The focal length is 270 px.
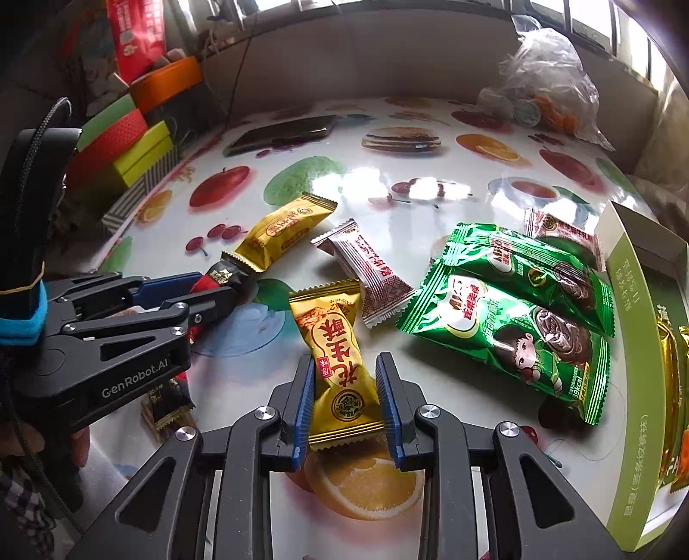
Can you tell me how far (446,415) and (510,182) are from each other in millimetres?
226

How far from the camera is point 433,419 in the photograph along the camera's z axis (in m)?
0.074

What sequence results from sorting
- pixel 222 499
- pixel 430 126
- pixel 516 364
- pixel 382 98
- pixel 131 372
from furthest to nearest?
1. pixel 382 98
2. pixel 430 126
3. pixel 516 364
4. pixel 131 372
5. pixel 222 499

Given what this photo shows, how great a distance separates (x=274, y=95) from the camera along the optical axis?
438mm

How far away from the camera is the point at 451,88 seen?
0.362 meters

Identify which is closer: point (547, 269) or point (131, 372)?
point (131, 372)

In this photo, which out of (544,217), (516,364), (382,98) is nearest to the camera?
(516,364)

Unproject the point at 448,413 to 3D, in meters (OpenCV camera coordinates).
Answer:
(0.035, 0.040, 0.076)

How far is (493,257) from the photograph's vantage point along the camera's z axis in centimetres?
13.7

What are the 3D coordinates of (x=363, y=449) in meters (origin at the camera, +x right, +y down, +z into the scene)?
(0.009, 0.072, 0.107)

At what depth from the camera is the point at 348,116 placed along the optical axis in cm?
34.3

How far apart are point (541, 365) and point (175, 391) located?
194 millimetres

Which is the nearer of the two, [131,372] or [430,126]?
[131,372]

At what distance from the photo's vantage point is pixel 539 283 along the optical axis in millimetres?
123

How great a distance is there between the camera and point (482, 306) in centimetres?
12.4

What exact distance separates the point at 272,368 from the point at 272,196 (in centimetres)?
16.8

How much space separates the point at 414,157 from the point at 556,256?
0.173 metres

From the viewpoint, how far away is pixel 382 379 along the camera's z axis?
0.100m

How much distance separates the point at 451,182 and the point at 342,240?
0.126 metres

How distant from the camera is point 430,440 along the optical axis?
7.0 cm

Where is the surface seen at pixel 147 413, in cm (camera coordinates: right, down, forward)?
(-13.4, 8.2, 13.1)

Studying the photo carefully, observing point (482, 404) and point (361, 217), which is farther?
point (361, 217)

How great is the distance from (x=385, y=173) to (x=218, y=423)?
237mm
